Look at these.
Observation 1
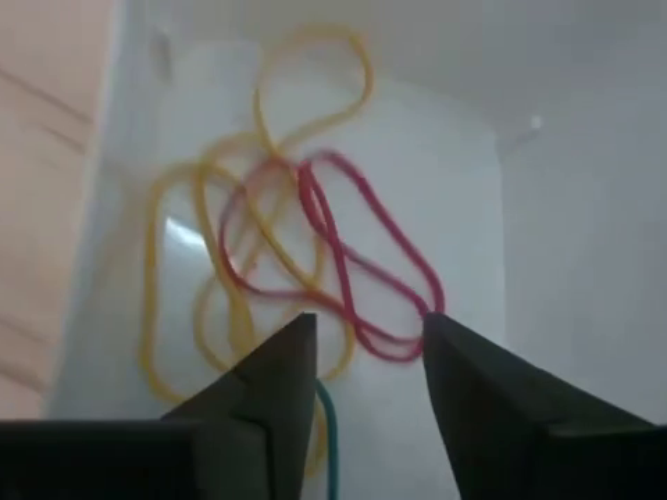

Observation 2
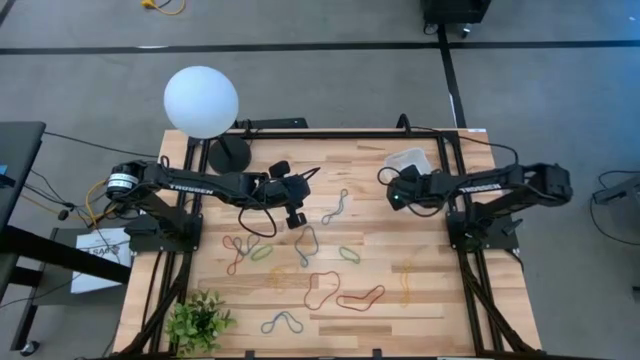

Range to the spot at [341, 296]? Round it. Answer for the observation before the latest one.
around 0.15 meters
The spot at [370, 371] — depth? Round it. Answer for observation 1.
around 0.14 meters
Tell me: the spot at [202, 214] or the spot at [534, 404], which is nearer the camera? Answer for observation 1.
the spot at [534, 404]
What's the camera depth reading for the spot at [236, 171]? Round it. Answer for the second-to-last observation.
around 0.14 meters
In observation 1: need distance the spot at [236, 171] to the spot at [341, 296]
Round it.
around 0.05 meters
